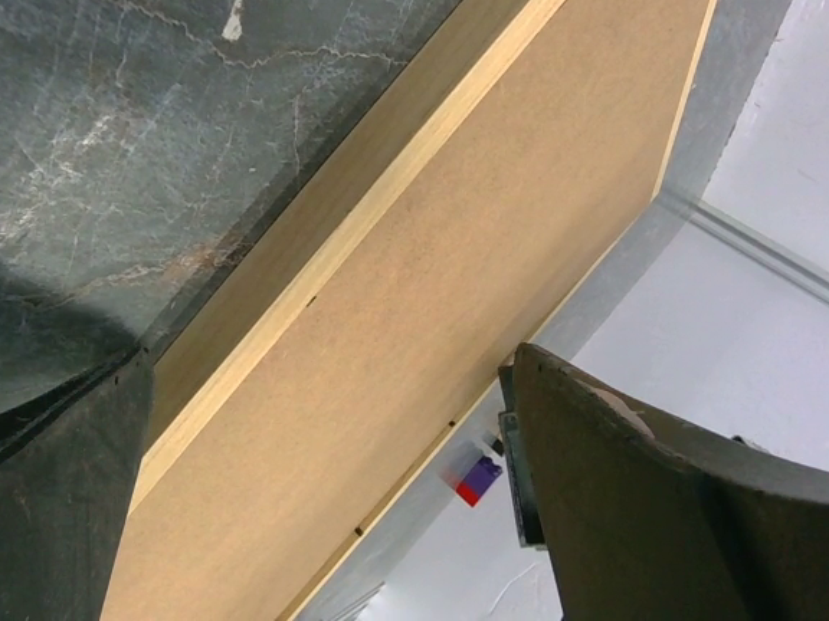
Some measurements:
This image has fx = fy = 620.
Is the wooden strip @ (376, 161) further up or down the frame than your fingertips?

In the frame, the wooden strip @ (376, 161) appears further up.

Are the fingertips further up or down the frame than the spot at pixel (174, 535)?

In the frame, the fingertips appear further up.

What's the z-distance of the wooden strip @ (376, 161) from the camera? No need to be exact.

156 mm or so.

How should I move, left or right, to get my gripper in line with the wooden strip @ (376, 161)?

I'd say right.

